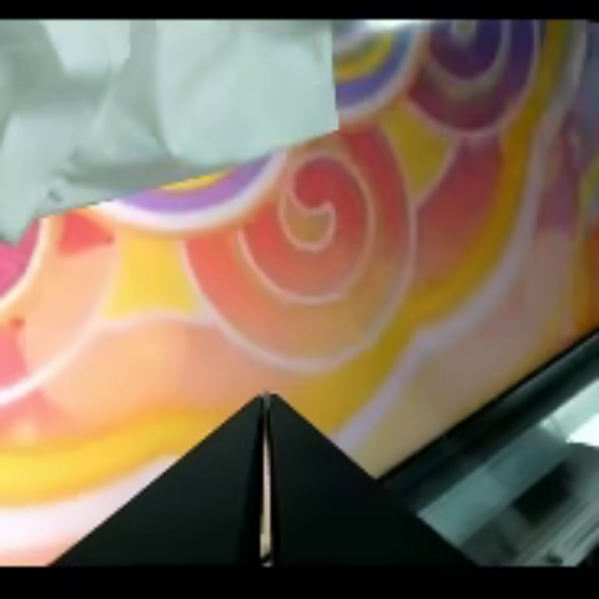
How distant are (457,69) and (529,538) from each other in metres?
0.379

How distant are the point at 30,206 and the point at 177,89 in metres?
0.111

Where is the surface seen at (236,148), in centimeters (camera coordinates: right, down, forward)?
(-3.8, -9.0, 46.6)

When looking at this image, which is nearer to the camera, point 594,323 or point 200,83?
point 200,83

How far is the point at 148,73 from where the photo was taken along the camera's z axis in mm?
431

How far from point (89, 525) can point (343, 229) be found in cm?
25.9

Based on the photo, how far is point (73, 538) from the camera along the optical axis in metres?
0.440

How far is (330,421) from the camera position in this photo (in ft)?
1.804

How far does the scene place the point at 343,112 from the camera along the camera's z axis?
548 mm

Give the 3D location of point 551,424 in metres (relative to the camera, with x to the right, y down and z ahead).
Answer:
(0.211, 0.105, 0.666)

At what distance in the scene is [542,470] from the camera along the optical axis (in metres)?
0.655

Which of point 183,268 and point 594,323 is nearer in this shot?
point 183,268

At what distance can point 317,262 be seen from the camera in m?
0.541

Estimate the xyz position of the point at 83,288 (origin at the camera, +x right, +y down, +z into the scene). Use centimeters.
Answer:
(-12.3, -0.6, 43.9)

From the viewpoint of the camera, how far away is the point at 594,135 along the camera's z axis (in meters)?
0.723

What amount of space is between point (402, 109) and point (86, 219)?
26.0 centimetres

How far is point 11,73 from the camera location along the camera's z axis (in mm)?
385

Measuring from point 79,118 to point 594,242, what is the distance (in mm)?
507

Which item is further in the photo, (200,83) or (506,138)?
(506,138)

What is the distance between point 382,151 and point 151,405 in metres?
0.250

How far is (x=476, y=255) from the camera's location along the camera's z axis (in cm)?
64.0
